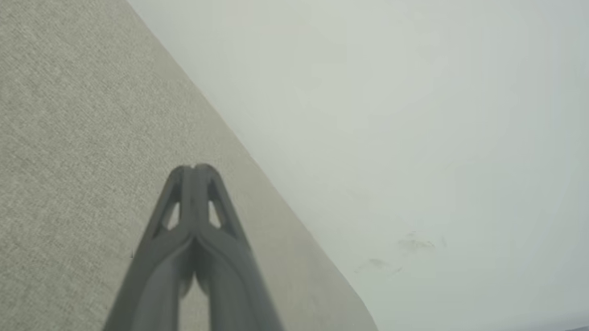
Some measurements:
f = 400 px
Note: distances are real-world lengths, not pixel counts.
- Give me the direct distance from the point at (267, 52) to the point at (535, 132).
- 47.3 cm
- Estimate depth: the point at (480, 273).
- 96.9 cm
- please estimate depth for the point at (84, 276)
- 18.8 cm
